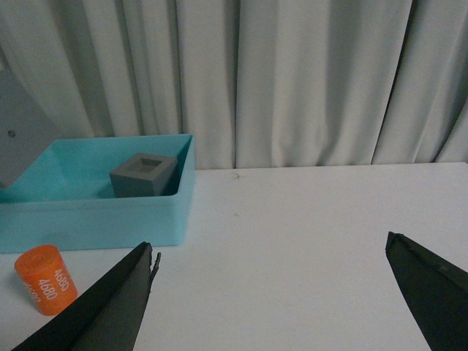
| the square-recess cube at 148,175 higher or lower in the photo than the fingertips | Higher. |
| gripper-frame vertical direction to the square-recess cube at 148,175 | Down. |
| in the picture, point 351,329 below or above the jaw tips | Below. |
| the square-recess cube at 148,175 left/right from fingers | Left by 6.2 inches. |
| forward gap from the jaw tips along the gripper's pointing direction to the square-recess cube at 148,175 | 14.2 inches. |
